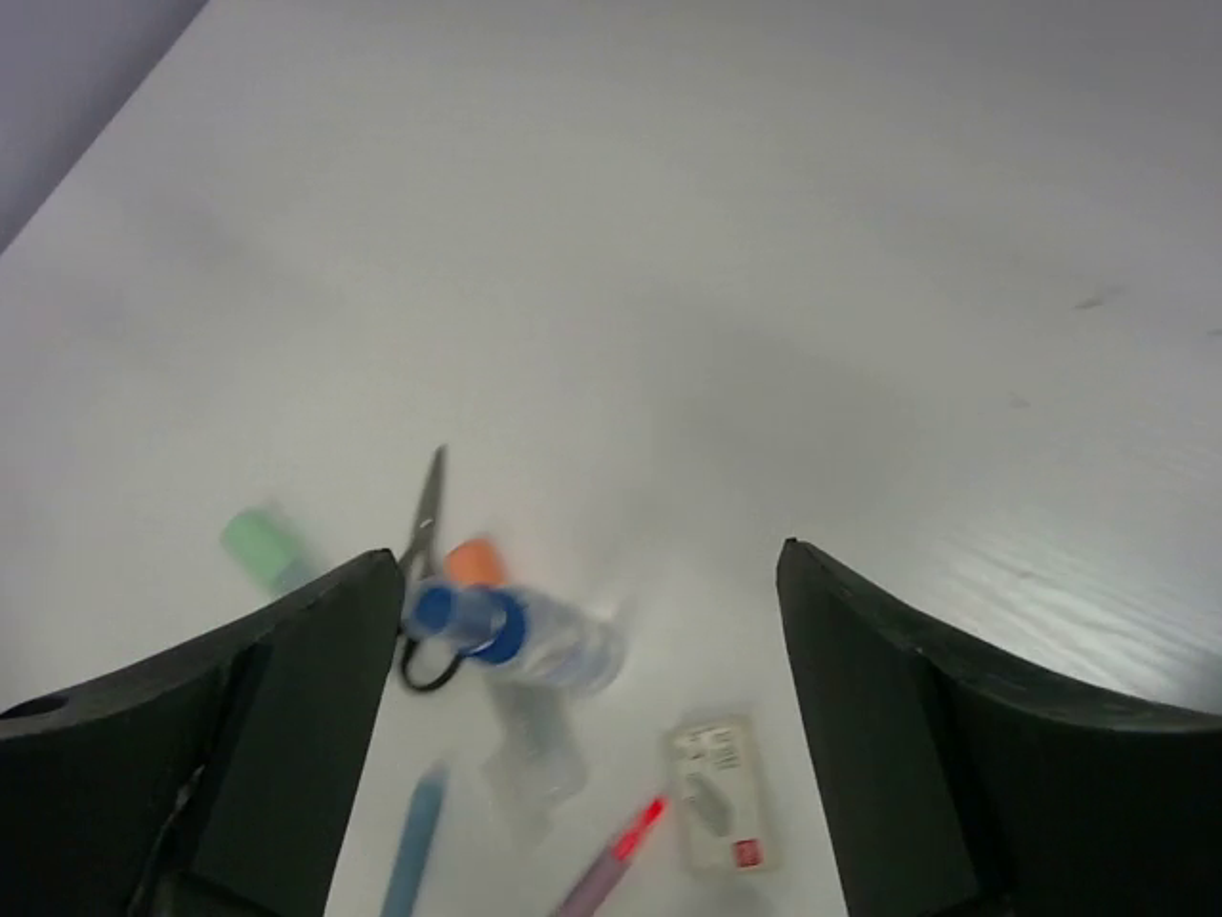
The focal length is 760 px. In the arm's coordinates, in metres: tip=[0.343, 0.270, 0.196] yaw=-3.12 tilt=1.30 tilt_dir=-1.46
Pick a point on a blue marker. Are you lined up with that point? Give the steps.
Blue marker: at (430, 791)
Spot straight below the gripper: (732, 675)
Offset right in the picture: about -0.130 m
Offset up in the picture: about -0.041 m
Picture right, in the arm's axes = (cos(yaw), sin(yaw)) = (cos(-3.12), sin(-3.12)) = (-1.000, -0.022)
Picture up, in the arm's axes = (-sin(yaw), cos(yaw)) = (0.022, -1.000)
Move = offset right * picture right + offset up * picture up = -0.130 * (-1.000, -0.022) + (-0.041) * (0.022, -1.000) = (0.129, 0.044) m
New position = tip + move = (0.343, 0.270) + (0.129, 0.044) = (0.472, 0.314) m
Length of the move = sqrt(0.129^2 + 0.044^2) = 0.136 m
Lined up (within 0.02 m)? 0.136 >= 0.02, so no
